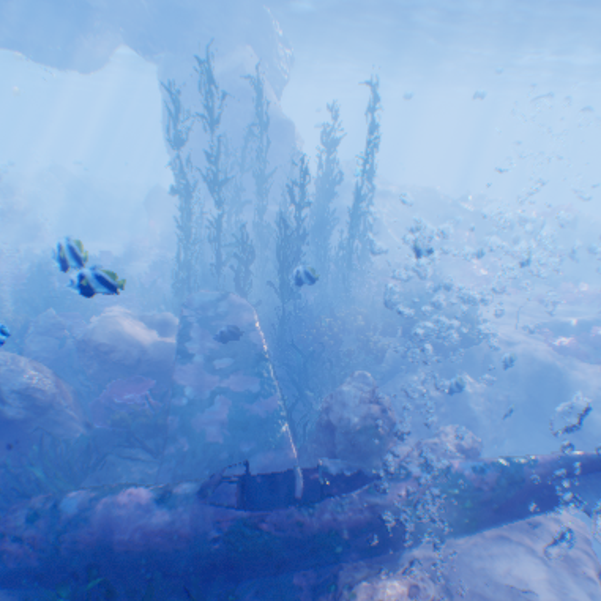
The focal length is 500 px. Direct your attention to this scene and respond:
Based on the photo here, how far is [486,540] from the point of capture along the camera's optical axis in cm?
737

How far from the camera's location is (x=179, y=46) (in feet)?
84.2

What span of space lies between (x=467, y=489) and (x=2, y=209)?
28003mm

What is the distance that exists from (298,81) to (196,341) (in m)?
49.0

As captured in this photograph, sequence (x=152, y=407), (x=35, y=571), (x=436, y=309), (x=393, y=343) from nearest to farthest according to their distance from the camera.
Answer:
(x=35, y=571) → (x=152, y=407) → (x=393, y=343) → (x=436, y=309)

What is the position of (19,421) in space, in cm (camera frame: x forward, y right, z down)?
(994, -565, 248)

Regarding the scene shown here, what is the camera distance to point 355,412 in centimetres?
865

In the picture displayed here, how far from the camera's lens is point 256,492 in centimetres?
757

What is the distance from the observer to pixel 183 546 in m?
6.69

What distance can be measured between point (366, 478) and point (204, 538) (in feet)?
8.09

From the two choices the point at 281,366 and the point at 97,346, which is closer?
the point at 97,346

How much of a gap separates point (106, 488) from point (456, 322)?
13.8m

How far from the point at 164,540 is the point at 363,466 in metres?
2.95

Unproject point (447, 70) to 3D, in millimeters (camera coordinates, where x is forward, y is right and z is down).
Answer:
(42403, 11805, -18307)

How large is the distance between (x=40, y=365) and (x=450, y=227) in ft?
84.9

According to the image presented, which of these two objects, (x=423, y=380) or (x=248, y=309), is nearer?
(x=248, y=309)

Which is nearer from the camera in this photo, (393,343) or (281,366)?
(281,366)

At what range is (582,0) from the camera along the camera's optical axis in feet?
75.0

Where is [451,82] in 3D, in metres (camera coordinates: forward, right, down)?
(49.25, 14.18, -20.13)

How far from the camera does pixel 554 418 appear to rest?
15.7 m

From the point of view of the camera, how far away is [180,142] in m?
16.0

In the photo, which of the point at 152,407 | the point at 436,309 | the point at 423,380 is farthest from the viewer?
the point at 436,309

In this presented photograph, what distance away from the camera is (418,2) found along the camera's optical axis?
2445 cm
